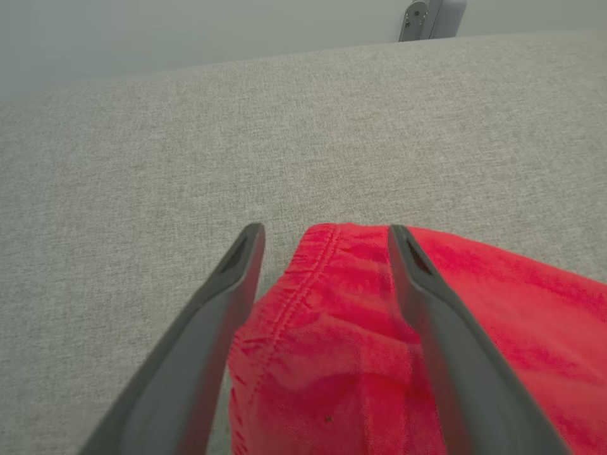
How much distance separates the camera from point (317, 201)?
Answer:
16.9 cm.
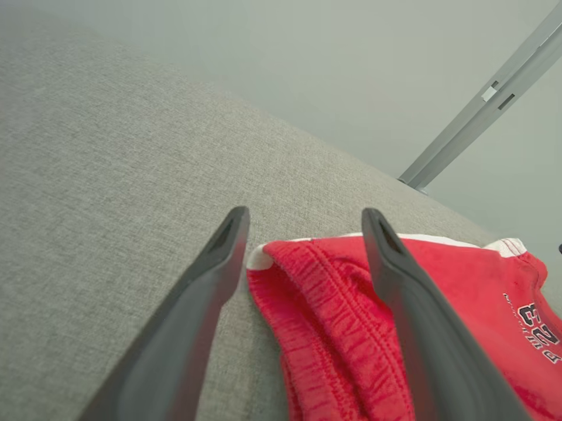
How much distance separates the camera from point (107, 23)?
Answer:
54.2 cm.
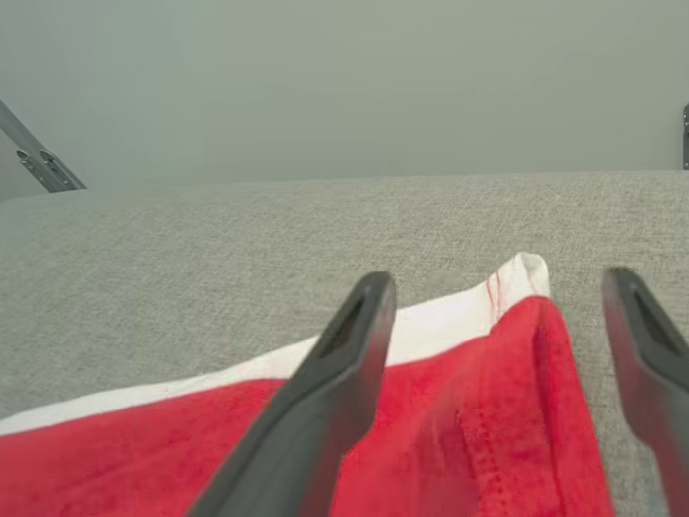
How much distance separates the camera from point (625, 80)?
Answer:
42.2 cm.
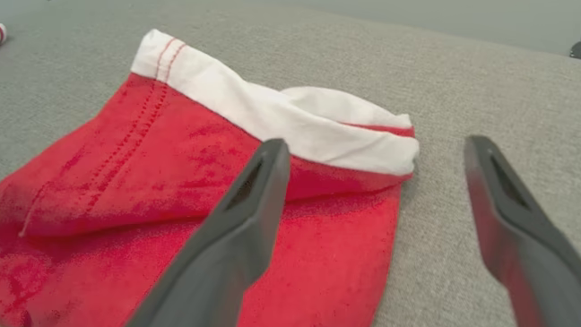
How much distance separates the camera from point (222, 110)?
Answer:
18.9 cm.
